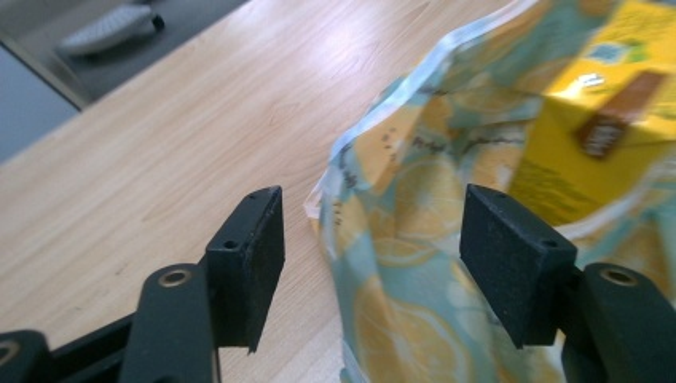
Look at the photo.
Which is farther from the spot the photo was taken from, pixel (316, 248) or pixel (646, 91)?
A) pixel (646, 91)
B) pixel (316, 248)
B
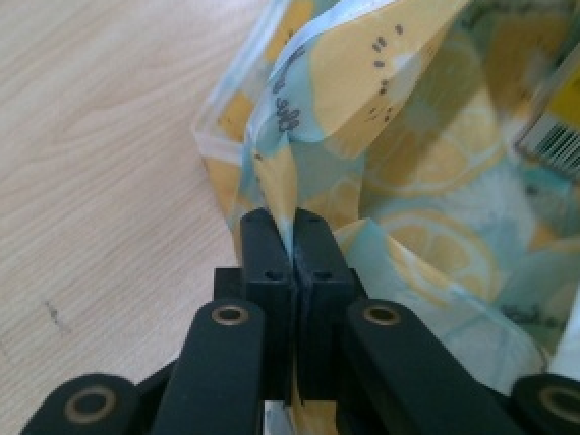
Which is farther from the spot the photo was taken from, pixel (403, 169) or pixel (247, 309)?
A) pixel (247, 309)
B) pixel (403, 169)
B
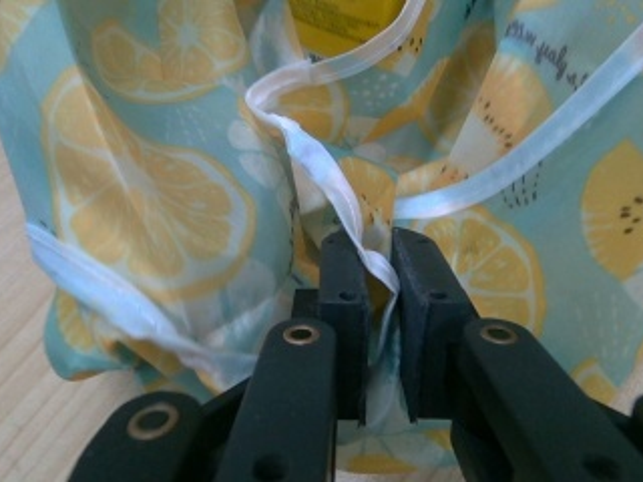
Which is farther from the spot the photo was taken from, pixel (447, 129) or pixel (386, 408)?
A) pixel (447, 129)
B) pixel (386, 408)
A
